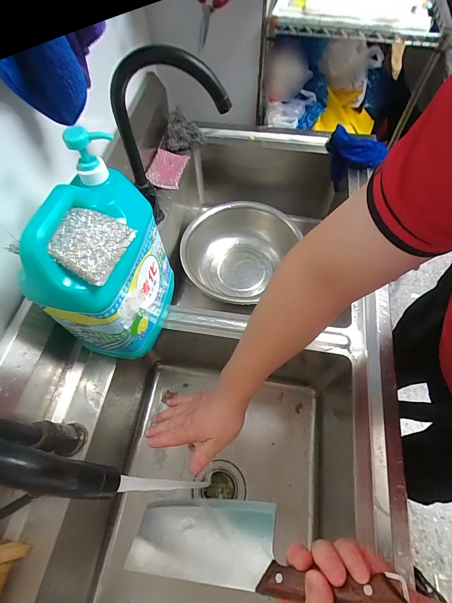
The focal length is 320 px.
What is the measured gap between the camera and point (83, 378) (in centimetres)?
54.9

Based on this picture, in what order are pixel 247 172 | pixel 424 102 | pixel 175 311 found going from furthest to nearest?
pixel 247 172
pixel 424 102
pixel 175 311

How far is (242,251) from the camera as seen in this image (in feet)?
3.26

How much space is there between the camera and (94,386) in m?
0.54

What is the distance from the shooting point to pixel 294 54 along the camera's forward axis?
2.691ft

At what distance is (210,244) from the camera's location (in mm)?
972

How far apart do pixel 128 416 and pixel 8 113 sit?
1.911 feet

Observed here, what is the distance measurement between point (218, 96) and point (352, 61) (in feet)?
2.35

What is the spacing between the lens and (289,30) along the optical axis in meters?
0.71

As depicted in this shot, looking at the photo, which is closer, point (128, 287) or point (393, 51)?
point (128, 287)

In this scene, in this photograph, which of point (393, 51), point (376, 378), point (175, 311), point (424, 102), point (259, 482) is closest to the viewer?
point (376, 378)

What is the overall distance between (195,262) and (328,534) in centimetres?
71.5

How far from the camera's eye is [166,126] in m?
0.85

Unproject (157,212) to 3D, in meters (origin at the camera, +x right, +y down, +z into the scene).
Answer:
(-0.152, -0.197, 0.700)

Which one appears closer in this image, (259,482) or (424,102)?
(259,482)

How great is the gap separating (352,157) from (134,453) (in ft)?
2.90

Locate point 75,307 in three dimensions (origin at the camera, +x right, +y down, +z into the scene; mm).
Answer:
(-185, 8, 388)

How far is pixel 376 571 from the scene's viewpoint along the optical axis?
0.28m

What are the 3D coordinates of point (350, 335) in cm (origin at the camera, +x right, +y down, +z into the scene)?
(22.7, 6.2, 57.6)

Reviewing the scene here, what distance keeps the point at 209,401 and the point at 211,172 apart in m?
0.78

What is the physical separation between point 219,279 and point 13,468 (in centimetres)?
77.6

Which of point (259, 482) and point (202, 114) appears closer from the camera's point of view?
point (259, 482)

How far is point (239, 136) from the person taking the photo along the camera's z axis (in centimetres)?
86.9
